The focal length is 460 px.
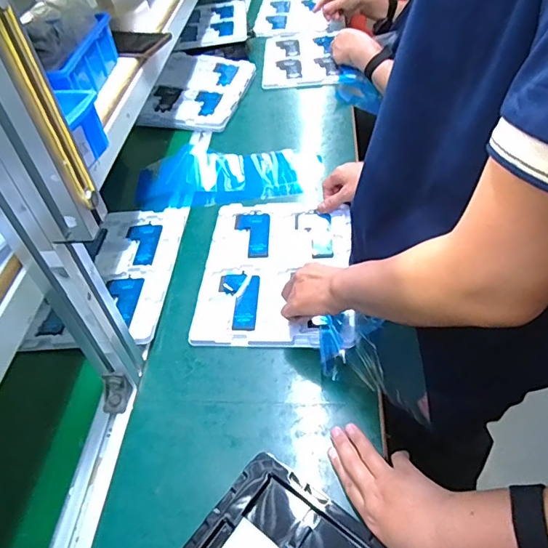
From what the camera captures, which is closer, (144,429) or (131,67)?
(144,429)

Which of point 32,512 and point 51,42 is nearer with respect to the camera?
point 32,512

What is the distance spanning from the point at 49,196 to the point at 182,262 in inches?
14.45

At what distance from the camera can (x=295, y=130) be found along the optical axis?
1.005m

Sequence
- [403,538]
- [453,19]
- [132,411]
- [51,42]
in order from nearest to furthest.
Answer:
[453,19]
[403,538]
[132,411]
[51,42]

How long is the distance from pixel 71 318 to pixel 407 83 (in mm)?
394

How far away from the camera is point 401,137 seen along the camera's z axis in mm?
406

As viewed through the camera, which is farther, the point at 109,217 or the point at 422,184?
the point at 109,217

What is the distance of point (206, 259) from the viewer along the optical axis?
73.0 centimetres

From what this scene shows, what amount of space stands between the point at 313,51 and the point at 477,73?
1019mm

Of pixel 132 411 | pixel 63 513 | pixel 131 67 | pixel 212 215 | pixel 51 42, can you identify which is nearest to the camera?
pixel 63 513

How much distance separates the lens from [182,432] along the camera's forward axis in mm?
539

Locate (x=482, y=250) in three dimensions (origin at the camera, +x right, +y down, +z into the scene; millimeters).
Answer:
(123, -14, 275)

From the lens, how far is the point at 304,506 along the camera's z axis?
0.453 metres

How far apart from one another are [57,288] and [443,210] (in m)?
0.367

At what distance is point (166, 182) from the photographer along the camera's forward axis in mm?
882

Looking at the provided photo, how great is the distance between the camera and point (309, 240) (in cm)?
74.3

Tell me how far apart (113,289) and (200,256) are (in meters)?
0.140

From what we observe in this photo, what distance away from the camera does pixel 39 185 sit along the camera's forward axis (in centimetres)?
35.9

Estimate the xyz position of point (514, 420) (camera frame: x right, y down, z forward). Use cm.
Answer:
(68.7, 41.7, 132.5)

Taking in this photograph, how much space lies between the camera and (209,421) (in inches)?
21.49

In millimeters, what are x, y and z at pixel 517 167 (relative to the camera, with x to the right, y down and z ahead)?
(117, -51, 222)

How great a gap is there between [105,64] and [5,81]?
404 millimetres
